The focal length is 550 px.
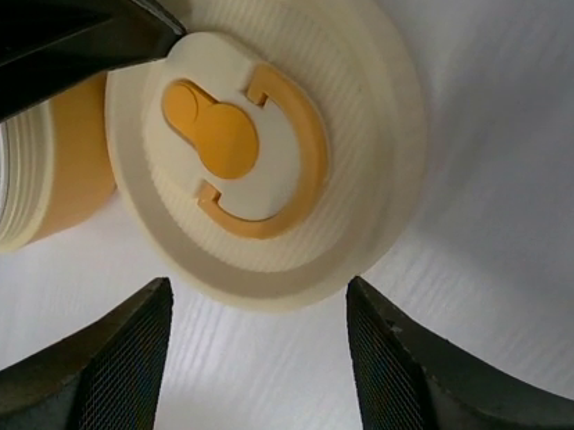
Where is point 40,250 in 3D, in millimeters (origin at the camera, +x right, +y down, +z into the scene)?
(-128, 18, 277)

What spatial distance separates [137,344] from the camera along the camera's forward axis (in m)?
0.104

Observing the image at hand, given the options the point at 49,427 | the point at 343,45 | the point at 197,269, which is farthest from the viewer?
the point at 197,269

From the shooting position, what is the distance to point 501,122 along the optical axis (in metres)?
0.145

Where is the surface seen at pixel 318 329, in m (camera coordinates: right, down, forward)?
(0.011, 0.041, 0.196)

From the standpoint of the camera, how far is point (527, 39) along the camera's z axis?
0.137 metres

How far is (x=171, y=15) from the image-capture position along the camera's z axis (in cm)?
16.2

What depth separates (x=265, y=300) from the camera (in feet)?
0.592

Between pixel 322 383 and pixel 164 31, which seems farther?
pixel 322 383

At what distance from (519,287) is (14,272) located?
0.261 meters

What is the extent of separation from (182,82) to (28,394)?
0.125 metres

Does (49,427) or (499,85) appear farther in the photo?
(499,85)

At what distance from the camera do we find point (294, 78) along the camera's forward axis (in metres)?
0.158

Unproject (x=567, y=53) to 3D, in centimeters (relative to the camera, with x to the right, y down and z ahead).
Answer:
(6.8, -3.9, 13.3)

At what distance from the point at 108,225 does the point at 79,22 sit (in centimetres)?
11.9

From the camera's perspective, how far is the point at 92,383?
7.8 cm

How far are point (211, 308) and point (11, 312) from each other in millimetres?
159

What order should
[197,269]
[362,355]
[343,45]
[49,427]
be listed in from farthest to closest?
1. [197,269]
2. [343,45]
3. [362,355]
4. [49,427]

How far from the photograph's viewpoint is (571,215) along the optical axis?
0.142m

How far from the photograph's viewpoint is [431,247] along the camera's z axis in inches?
6.48

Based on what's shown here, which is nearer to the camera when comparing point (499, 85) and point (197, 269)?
point (499, 85)

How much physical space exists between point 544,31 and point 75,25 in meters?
0.119

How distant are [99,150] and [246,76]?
0.247 feet
